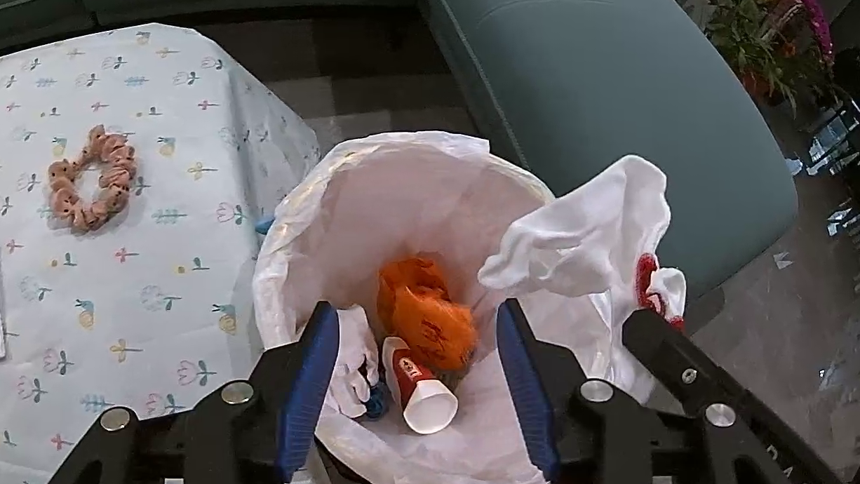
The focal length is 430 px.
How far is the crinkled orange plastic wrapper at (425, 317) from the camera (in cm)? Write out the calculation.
True size ~ 13.1 cm
Endpoints: (387, 264), (463, 368)
Apparent size = sqrt((463 - 387)**2 + (368 - 264)**2) = 129 px
Distance from the camera = focal length * true size / apparent size = 430 * 13.1 / 129 = 43.7 cm
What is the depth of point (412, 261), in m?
0.435
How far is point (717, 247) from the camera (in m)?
0.533
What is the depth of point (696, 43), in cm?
78.3
